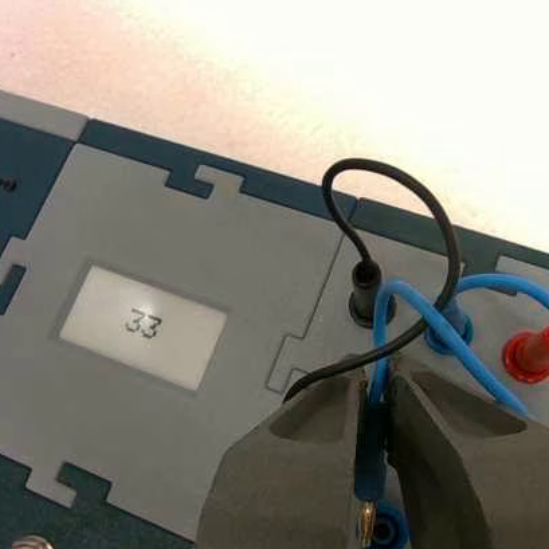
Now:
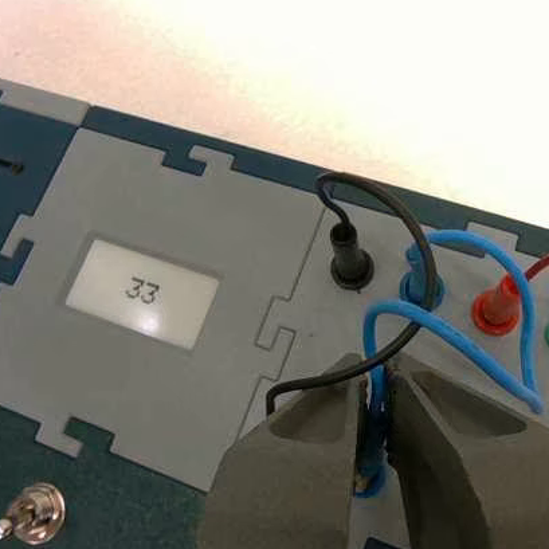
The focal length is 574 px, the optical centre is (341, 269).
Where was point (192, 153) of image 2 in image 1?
[198, 174]
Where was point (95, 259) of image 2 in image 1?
[92, 288]
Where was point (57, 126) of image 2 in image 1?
[52, 141]
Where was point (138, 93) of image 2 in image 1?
[141, 98]
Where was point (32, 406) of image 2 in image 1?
[22, 449]
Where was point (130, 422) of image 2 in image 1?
[129, 471]
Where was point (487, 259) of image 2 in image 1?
[520, 297]
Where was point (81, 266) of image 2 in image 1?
[76, 295]
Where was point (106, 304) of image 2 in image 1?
[103, 338]
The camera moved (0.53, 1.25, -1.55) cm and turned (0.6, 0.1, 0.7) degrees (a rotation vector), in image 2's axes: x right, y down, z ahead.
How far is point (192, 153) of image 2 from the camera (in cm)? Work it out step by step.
In image 1: (198, 174)
Lens distortion: small
Without the rotation = (198, 174) rotated by (-0.6, -0.1, -0.7) degrees = (196, 182)
Disparity in y = 182 - 153 = 29 px
Pixels from centre = 182 - 269 = -87 px
Depth = (focal length · move down - pixels from centre · move ahead) / disparity = (574 · 1.25 - (-87) · (-1.55)) / 29 = (717.5 - 134.85) / 29 = 582.65 / 29 = 20.1 cm
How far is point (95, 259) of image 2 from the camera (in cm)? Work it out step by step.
In image 1: (92, 288)
Lens distortion: small
Without the rotation = (92, 288) rotated by (-0.6, -0.1, -0.7) degrees = (91, 297)
Disparity in y = 297 - 259 = 38 px
Pixels from centre = 297 - 269 = 28 px
Depth = (focal length · move down - pixels from centre · move ahead) / disparity = (574 · 1.25 - 28 · (-1.55)) / 38 = (717.5 - (-43.4)) / 38 = 760.9 / 38 = 20.0 cm
